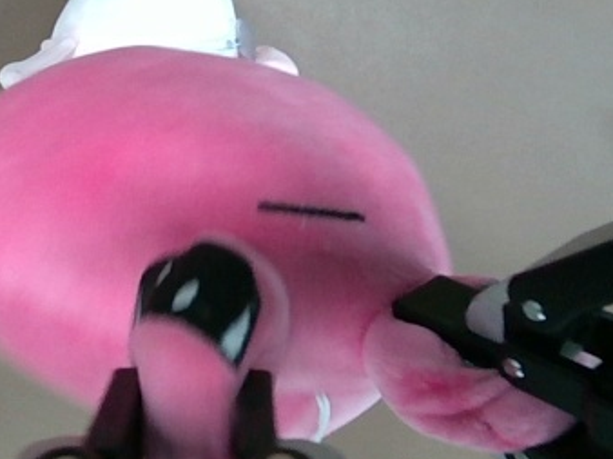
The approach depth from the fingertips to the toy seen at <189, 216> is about 37 mm.
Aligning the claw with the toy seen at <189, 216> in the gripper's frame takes 2 mm left and 46 mm up.
